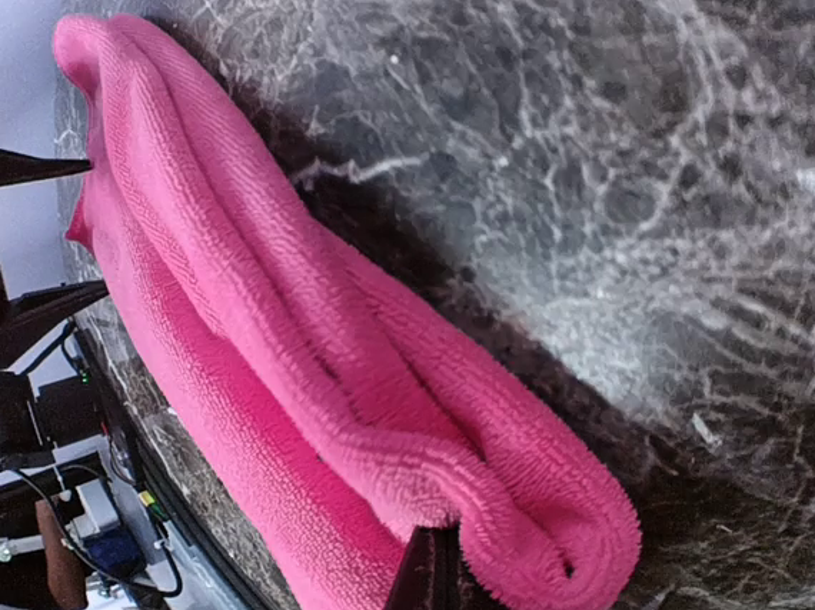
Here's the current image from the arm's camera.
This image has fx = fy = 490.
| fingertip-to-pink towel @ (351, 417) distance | 3.5 cm |
